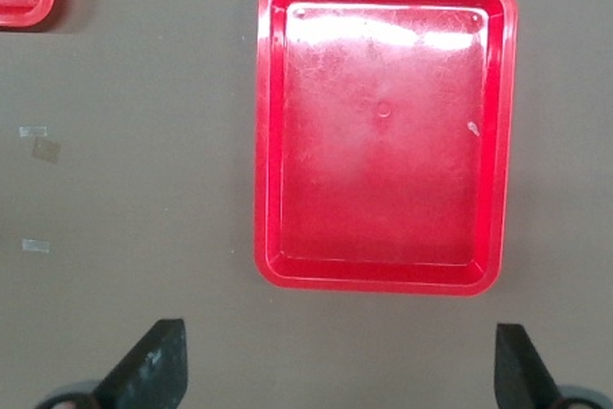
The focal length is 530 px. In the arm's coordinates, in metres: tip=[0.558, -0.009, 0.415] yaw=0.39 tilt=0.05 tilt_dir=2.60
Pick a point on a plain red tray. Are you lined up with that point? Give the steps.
Plain red tray: pixel (384, 71)
Going straight down, the gripper lands at: (379, 167)
Offset right in the picture ≈ 0.007 m
Offset up in the picture ≈ 0.106 m
Picture right, in the arm's axes = (cos(yaw), sin(yaw)) = (cos(0.39), sin(0.39)) = (0.925, 0.380)
Picture up, in the arm's axes = (-sin(yaw), cos(yaw)) = (-0.380, 0.925)
Move = offset right × picture right + offset up × picture up = 0.007 × (0.925, 0.380) + 0.106 × (-0.380, 0.925) = (-0.034, 0.101) m
Target = tip + move = (0.558, -0.009) + (-0.034, 0.101) = (0.524, 0.092) m
Length of the move = √((-0.034)² + 0.101²) = 0.107 m
Lined up (within 0.02 m)? 0.107 ≥ 0.02, so no
